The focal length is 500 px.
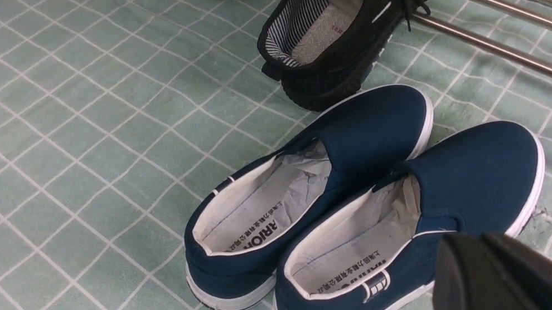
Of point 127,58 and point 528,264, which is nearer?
point 528,264

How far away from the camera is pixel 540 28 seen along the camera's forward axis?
1.852ft

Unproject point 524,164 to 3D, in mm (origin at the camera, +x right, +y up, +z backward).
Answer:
(198, -8, -405)

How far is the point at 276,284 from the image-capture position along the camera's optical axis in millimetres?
332

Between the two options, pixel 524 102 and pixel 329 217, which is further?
pixel 524 102

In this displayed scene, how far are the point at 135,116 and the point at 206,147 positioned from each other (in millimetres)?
88

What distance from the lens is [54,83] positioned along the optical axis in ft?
1.812

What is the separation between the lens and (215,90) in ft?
1.747

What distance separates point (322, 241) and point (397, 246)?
61 mm

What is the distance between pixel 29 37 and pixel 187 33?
190 mm

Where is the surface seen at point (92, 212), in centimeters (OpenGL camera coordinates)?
(-16.1, -5.1, -44.4)

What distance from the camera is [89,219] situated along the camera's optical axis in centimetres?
44.1

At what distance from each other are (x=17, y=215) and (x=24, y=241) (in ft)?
0.100

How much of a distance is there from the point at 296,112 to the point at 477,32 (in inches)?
9.17

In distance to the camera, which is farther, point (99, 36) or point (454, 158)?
point (99, 36)

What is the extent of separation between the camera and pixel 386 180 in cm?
38.2

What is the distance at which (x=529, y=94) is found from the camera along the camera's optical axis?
507 millimetres

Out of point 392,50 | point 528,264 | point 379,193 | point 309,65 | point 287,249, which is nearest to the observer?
point 528,264

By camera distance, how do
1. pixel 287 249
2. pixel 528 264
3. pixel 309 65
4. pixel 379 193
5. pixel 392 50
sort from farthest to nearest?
pixel 392 50
pixel 309 65
pixel 379 193
pixel 287 249
pixel 528 264

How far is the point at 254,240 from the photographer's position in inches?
15.54

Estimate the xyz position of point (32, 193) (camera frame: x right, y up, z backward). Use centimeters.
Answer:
(-22.2, -3.5, -46.0)

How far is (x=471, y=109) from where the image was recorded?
498 millimetres

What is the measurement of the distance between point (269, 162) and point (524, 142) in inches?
8.25
